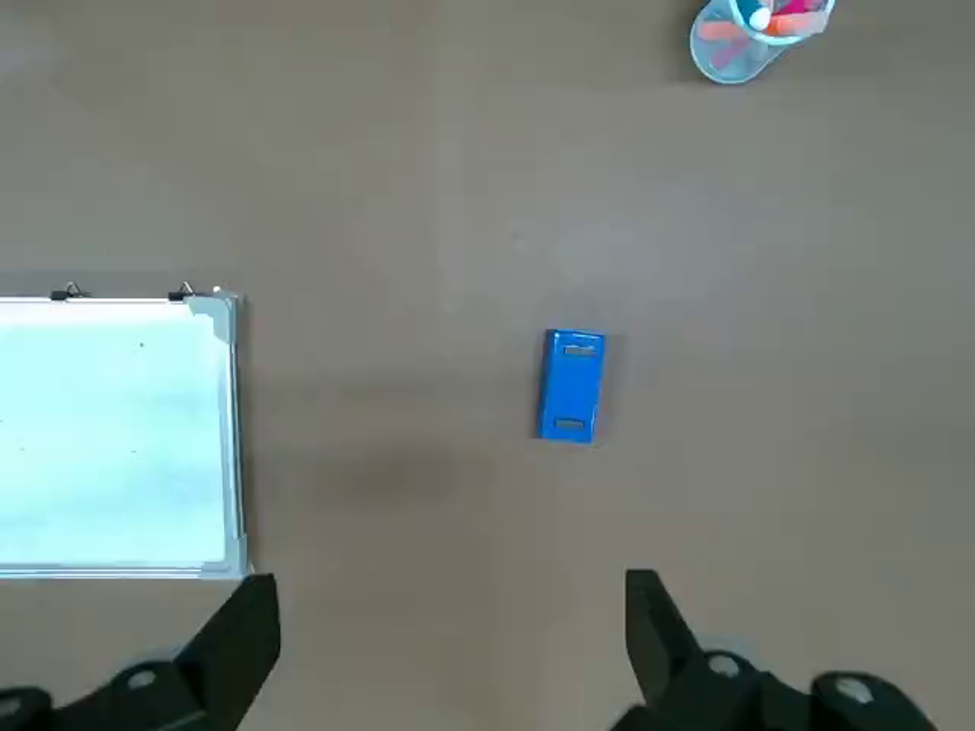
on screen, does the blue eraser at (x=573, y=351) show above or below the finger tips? above
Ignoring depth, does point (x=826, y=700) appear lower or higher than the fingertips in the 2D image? lower
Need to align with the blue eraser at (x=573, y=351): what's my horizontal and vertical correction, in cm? right 8.8, up 2.3
